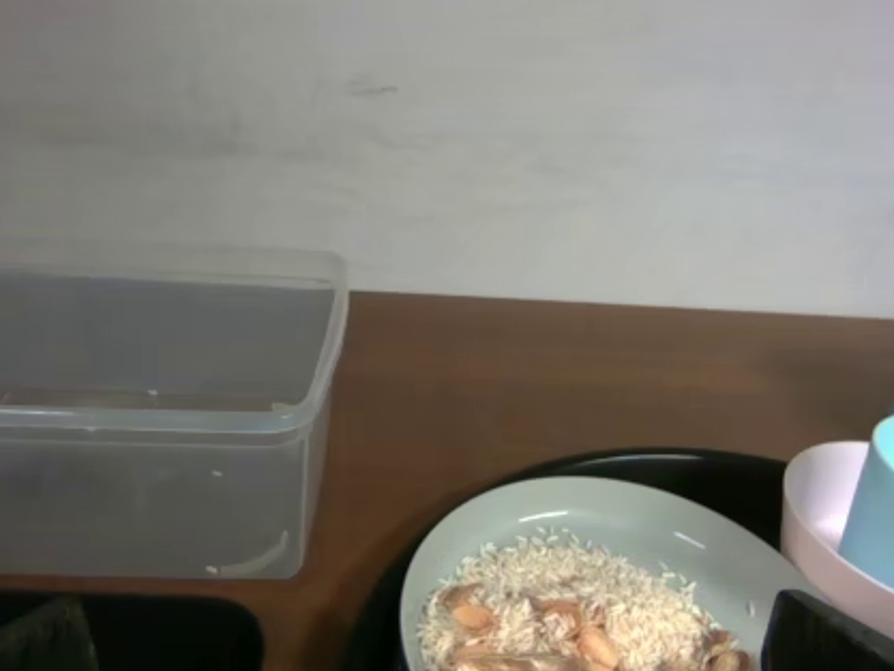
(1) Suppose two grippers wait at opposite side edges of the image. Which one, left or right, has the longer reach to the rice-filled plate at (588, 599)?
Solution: left
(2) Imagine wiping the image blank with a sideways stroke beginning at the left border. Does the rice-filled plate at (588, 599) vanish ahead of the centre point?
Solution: no
